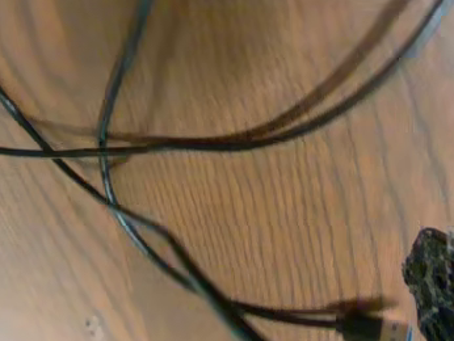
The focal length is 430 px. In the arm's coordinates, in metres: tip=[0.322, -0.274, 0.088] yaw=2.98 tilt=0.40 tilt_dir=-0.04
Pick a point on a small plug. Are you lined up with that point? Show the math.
Small plug: pixel (374, 333)
Spot straight below the gripper: (280, 105)
Gap right in the picture ≈ 0.059 m
Gap up in the picture ≈ -0.116 m
Picture right, in the arm's axes = (cos(yaw), sin(yaw)) = (cos(2.98), sin(2.98)) = (-0.987, 0.161)
Picture up, in the arm's axes = (-sin(yaw), cos(yaw)) = (-0.161, -0.987)
Move = gap right · picture right + gap up · picture up = 0.059 · (-0.987, 0.161) + (-0.116) · (-0.161, -0.987) = (-0.040, 0.124) m
Goal = tip + move = (0.322, -0.274) + (-0.040, 0.124) = (0.282, -0.150) m
Distance to move = √((-0.040)² + 0.124²) = 0.130 m
Lined up (within 0.02 m)? 0.130 ≥ 0.02, so no
